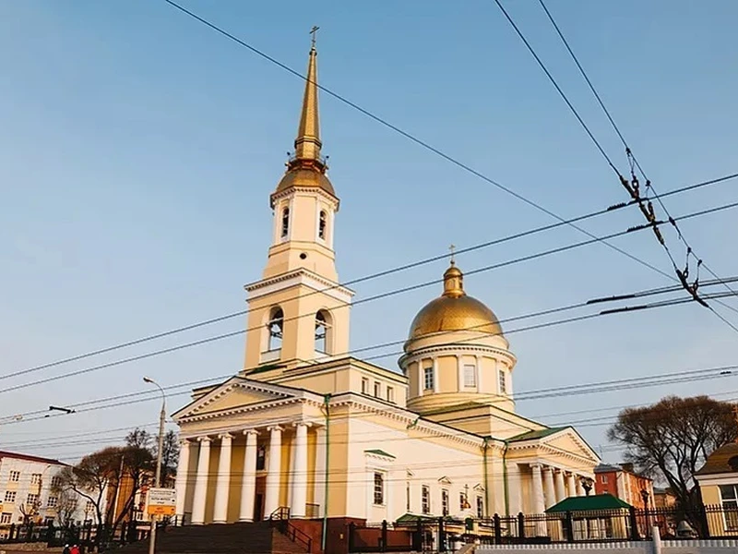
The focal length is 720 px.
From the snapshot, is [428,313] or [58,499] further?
[58,499]

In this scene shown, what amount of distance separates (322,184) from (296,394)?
1448cm

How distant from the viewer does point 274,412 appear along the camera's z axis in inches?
1417

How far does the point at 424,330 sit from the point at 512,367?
22.8 feet

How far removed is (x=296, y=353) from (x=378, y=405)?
5417 mm

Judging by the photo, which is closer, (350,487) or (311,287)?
(350,487)

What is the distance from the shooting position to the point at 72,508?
251ft

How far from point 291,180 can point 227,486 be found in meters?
18.1

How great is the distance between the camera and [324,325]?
41090 mm

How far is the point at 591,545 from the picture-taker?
2254 cm

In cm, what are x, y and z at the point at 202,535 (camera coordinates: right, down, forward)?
(-746, 1155, 3240)

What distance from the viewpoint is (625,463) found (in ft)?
209

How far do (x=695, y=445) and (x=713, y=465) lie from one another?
106 ft

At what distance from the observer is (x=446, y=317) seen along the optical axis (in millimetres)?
50476

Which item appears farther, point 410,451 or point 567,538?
point 410,451

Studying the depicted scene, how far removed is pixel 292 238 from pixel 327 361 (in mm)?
8034

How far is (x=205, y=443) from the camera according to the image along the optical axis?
127 ft

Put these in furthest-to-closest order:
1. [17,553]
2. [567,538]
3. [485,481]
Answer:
[485,481] > [17,553] > [567,538]

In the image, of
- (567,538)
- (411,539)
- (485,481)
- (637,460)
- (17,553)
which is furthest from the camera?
(637,460)

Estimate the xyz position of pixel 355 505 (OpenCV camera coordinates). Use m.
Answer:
(-0.62, 10.59, 33.56)

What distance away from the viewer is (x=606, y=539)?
2403cm

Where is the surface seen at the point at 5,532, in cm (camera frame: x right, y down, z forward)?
(-3025, 2126, 6027)

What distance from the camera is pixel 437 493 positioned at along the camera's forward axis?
40098 mm
